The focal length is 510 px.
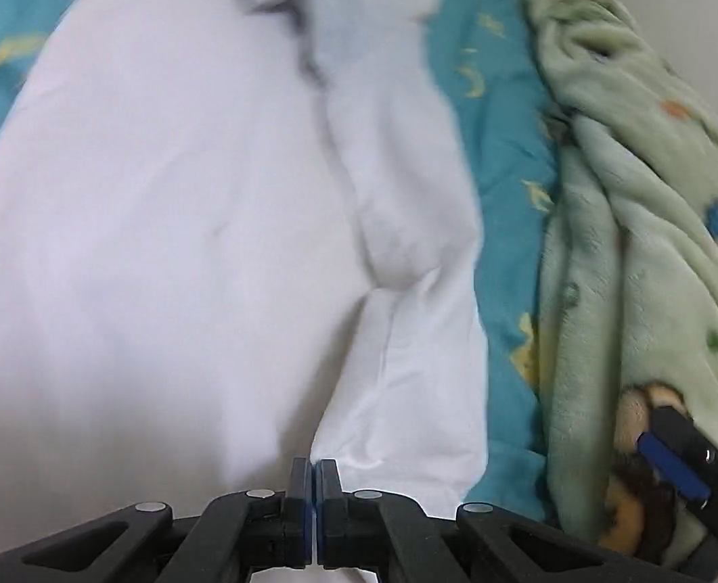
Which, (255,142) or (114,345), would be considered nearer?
(114,345)

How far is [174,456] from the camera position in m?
0.166

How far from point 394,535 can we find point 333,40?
1.052 feet

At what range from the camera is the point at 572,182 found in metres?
0.525

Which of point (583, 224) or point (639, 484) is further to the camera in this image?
point (583, 224)

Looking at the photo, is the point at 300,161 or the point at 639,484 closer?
the point at 300,161

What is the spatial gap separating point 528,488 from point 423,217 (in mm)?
215

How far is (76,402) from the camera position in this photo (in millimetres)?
148

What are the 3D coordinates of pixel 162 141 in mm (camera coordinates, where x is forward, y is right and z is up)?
(201, -83, 67)

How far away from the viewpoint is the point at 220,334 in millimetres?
195

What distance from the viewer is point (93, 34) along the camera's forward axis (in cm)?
18.8

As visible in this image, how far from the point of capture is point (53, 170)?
6.40 inches

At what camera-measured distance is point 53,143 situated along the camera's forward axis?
16.4 cm

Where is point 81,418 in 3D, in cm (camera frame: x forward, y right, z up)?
(14.8, -9.3, -4.1)

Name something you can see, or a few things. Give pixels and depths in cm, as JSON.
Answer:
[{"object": "white cotton garment", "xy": [173, 258], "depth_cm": 19.0}]

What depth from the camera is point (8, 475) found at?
4.97 inches

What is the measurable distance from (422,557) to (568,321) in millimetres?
376

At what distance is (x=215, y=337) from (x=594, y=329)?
0.319m
